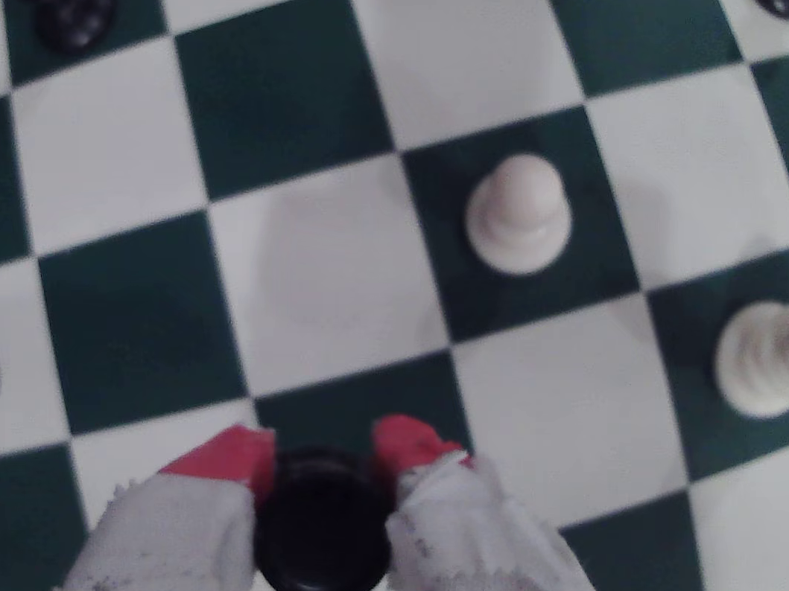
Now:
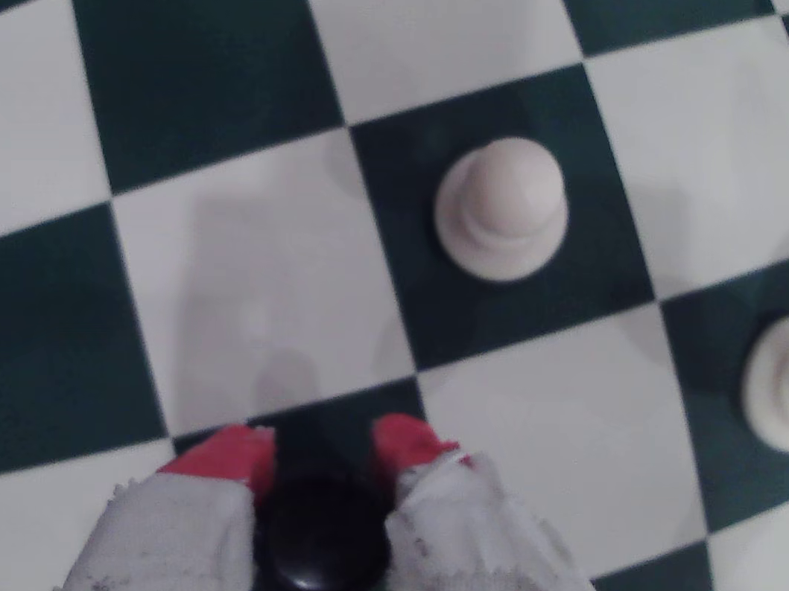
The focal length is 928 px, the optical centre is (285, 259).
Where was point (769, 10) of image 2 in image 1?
[738, 59]
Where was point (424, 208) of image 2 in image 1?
[457, 218]
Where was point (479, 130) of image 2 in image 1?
[500, 152]
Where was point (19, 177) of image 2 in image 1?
[130, 187]
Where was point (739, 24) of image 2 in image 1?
[713, 71]
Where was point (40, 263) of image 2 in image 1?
[146, 256]
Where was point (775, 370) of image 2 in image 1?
[741, 347]
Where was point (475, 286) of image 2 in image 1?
[498, 278]
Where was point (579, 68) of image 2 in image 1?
[581, 108]
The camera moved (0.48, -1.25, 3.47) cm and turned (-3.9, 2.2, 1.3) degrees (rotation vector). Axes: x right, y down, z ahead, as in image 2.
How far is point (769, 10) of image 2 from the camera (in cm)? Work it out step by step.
Match in image 1: (738, 59)
Lens distortion: too large to triangulate
Depth by eye ≈ 12.6 cm
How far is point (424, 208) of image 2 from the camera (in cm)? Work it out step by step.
Match in image 1: (457, 218)
Lens distortion: small
Without the rotation = (457, 218) rotated by (3.9, -2.2, -1.3) degrees = (420, 151)
Disparity in y = 151 - 208 = -57 px
Pixels from centre = 151 - 259 = -108 px
Depth = (focal length * move down - pixels from centre * move ahead) / disparity = (928 * (-1.25) - (-108) * 3.47) / (-57) = (-1160 - (-374.76)) / (-57) = -785.24 / (-57) = 13.8 cm
